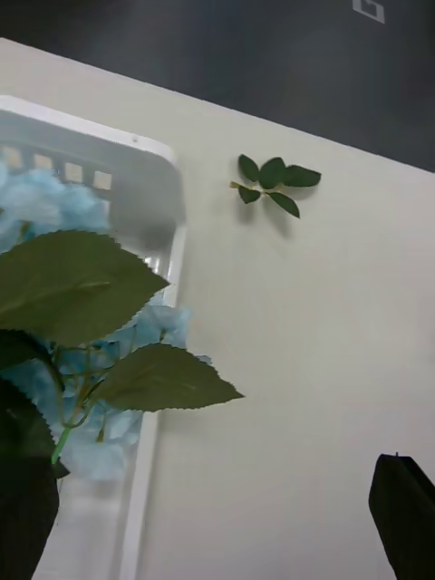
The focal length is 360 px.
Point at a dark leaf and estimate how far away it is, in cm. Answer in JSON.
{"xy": [271, 174], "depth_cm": 46.3}
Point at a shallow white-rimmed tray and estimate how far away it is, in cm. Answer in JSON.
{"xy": [142, 188], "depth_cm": 32.4}
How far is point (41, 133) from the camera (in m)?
0.27
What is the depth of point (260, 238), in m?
0.44
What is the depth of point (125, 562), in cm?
26.8
